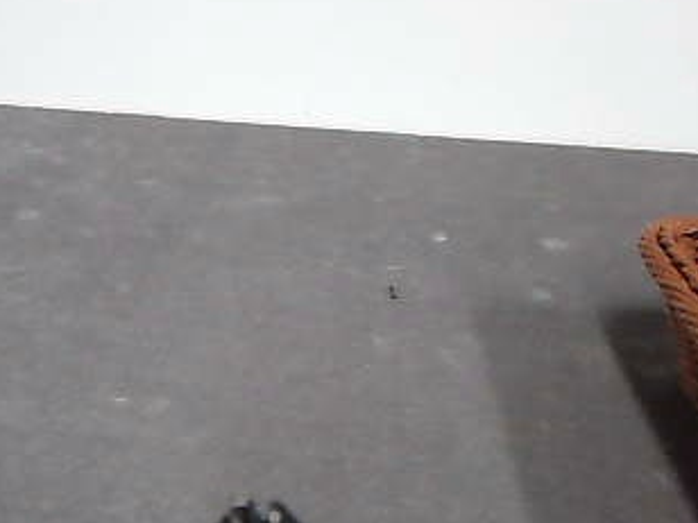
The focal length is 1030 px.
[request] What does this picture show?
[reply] A mostly bare grey surface with a few pale marks against a white background, with part of a reddish-brown woven or ridged object at the right edge and a small black shape at the bottom edge.
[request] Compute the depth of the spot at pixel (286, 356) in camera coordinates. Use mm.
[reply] 449
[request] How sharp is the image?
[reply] Somewhat blurry and low resolution
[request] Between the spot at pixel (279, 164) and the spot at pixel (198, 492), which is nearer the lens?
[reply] spot at pixel (198, 492)
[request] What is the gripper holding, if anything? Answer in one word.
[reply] Nothing
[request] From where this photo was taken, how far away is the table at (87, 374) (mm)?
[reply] 419
